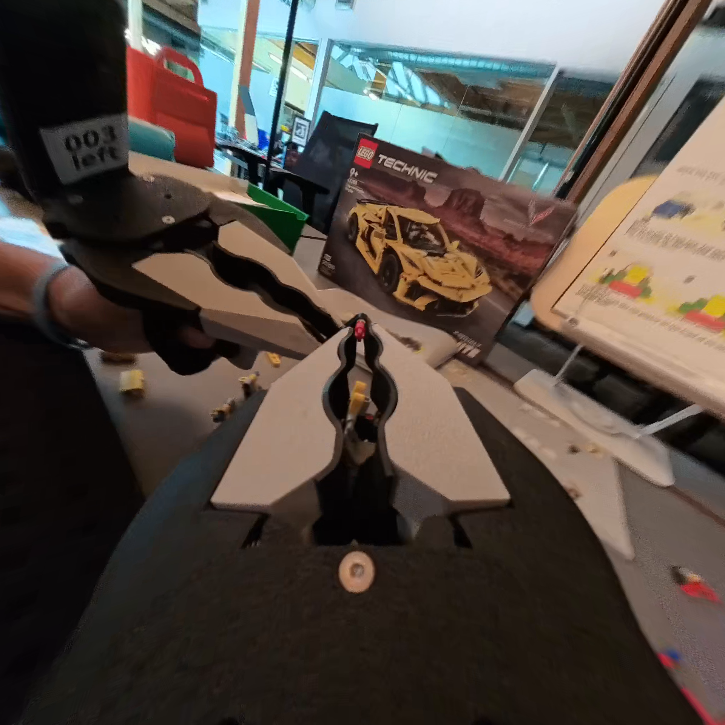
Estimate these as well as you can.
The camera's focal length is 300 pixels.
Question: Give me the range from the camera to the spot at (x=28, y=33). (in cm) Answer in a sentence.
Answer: The distance between the lens and the spot at (x=28, y=33) is 10.3 centimetres.

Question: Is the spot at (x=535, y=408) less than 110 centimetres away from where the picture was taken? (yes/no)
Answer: Yes.

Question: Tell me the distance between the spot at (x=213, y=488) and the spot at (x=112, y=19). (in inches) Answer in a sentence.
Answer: A string stretched from the spot at (x=213, y=488) to the spot at (x=112, y=19) would measure 7.1 inches.

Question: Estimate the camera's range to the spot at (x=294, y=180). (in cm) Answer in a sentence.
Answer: The range from the camera to the spot at (x=294, y=180) is 112.5 centimetres.

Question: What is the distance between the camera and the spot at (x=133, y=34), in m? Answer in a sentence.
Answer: The spot at (x=133, y=34) appears at a camera distance of 4.226 metres.

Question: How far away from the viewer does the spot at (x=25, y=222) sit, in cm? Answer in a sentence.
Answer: The spot at (x=25, y=222) lies at roughly 40.0 centimetres from the camera.

